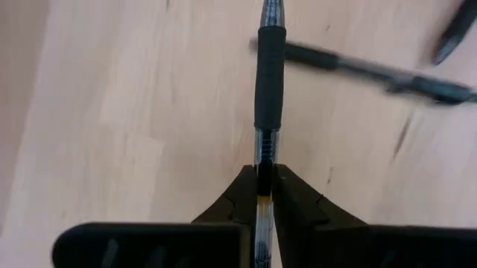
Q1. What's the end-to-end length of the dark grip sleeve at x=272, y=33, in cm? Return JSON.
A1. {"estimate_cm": 3.8}

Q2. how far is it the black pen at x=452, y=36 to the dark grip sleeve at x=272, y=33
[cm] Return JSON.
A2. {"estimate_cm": 12.7}

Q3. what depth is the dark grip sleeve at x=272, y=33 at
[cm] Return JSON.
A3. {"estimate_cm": 8.7}

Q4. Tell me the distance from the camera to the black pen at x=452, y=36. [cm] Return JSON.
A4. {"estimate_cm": 14.0}

